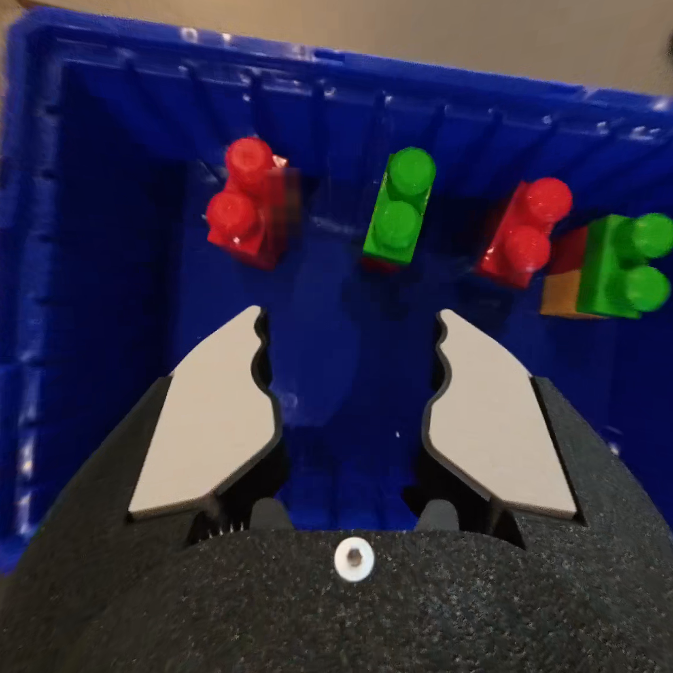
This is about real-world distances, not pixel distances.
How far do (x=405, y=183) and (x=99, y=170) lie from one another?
182 mm

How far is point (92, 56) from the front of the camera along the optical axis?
0.168m

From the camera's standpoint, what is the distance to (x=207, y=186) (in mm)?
260

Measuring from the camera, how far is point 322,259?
261 mm

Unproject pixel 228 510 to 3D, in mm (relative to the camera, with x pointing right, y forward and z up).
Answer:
(-21, 65, -34)

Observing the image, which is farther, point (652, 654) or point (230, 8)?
point (230, 8)

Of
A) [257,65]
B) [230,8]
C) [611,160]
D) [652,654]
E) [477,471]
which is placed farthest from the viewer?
[230,8]

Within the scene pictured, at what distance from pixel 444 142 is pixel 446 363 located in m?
0.161

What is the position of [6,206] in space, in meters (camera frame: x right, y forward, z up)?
(-0.157, 0.166, 0.063)

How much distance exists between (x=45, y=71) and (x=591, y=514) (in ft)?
0.896

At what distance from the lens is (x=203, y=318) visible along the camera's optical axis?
0.266m

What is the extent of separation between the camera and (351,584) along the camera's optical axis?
4.6cm

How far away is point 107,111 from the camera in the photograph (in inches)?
7.98

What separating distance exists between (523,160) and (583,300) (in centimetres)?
10.0

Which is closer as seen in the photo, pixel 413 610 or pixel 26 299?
pixel 413 610

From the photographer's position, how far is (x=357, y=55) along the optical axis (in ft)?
0.522

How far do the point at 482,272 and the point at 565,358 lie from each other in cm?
12.4

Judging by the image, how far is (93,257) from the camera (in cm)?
20.4

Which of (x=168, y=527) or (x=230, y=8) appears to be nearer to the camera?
(x=168, y=527)

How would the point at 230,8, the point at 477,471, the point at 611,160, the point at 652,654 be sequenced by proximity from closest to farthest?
the point at 652,654
the point at 477,471
the point at 611,160
the point at 230,8

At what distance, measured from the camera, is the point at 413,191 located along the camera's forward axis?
18.4 cm

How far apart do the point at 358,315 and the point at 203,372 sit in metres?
0.181

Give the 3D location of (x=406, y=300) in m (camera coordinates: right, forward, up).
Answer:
(0.058, 0.261, 0.030)
